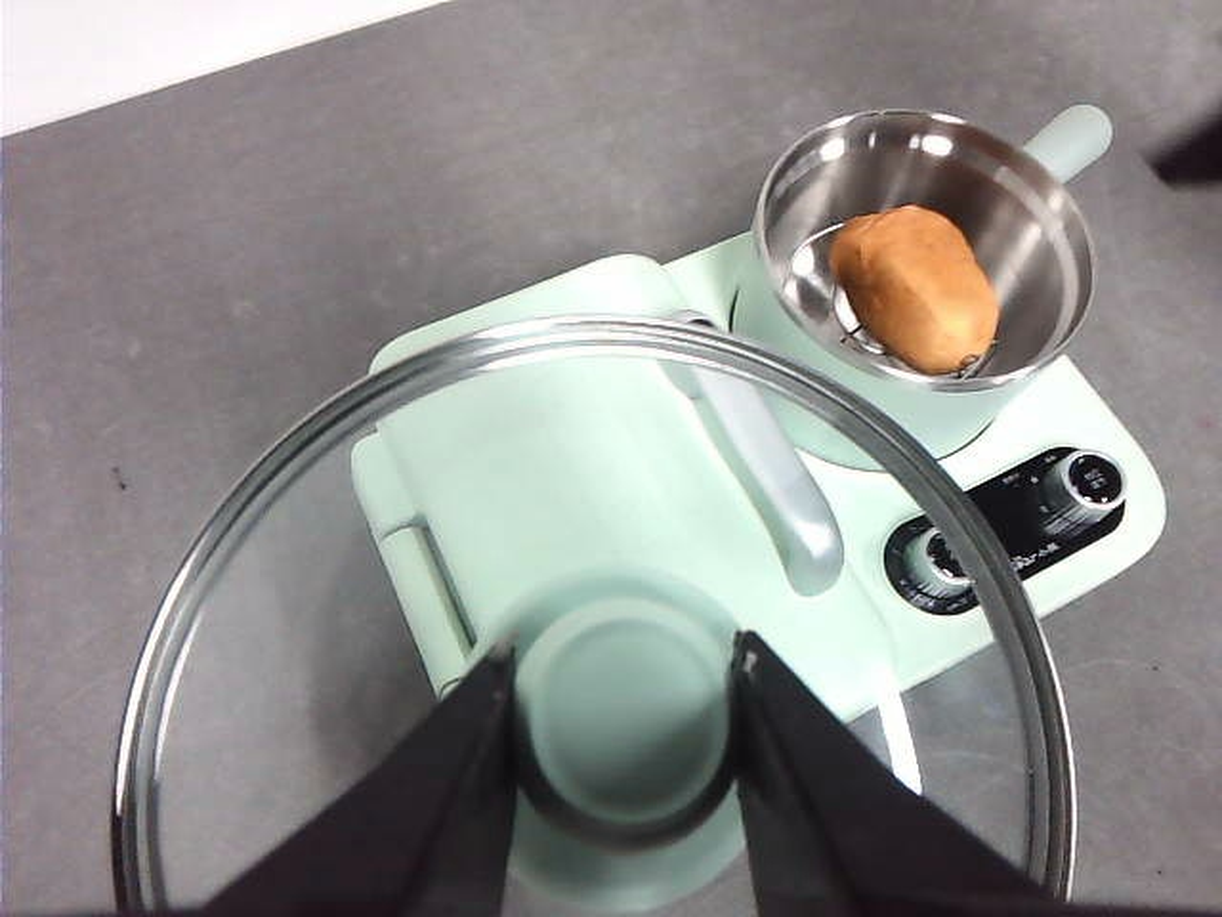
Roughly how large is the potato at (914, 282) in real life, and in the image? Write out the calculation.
Real span ≈ 8.4 cm
Opposite edges: (874, 215), (964, 366)
Span in the image = √((964 - 874)² + (366 - 215)²) = 176 px
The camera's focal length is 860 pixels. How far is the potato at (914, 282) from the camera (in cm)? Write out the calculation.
Depth = focal length × real span / span in the image = 860 × 8.4 / 176 = 41.0 cm
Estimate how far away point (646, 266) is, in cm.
45.4
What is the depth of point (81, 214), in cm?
55.5
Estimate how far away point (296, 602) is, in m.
0.46
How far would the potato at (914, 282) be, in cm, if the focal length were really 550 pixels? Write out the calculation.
Depth = focal length × real span / span in the image = 550 × 8.4 / 176 = 26.2 cm
